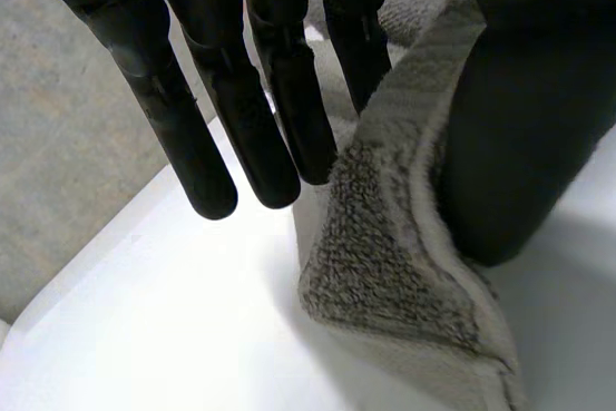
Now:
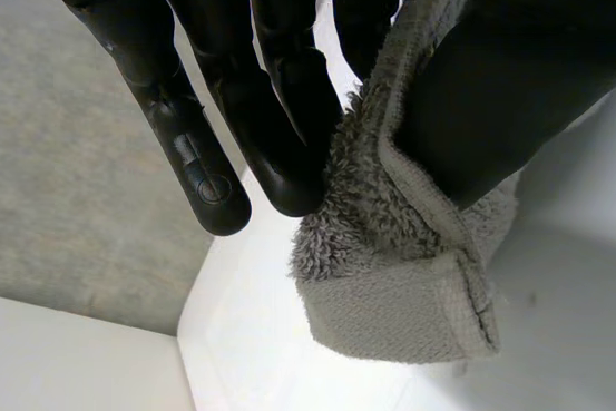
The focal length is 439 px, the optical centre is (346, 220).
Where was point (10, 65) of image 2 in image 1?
out of view
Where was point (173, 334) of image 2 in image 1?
[9, 322]
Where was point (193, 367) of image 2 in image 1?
out of view
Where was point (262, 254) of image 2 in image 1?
[130, 253]
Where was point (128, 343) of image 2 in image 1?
out of view
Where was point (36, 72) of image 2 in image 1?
out of view
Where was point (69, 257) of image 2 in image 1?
out of view
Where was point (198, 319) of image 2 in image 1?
[39, 312]
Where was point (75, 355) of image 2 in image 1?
out of view
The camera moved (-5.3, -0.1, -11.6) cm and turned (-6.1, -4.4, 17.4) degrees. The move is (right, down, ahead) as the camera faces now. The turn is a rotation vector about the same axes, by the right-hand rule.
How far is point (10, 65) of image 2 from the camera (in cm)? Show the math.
In image 1: out of view, so can't triangulate
Estimated depth ~ 56.8 cm
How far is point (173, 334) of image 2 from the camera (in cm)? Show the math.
In image 1: (9, 322)
Lens distortion: small
With the camera's turn undone = (9, 322) rotated by (6.1, 4.4, -17.4) degrees = (103, 354)
Shift in x = 103 - 173 = -70 px
Pixels from centre = 103 - 346 = -243 px
Depth = (focal length * move right - pixels from centre * move ahead) / shift = (439 * (-5.3) - (-243) * (-11.6)) / (-70) = (-2326.7 - 2818.8) / (-70) = -5145.5 / (-70) = 73.5 cm
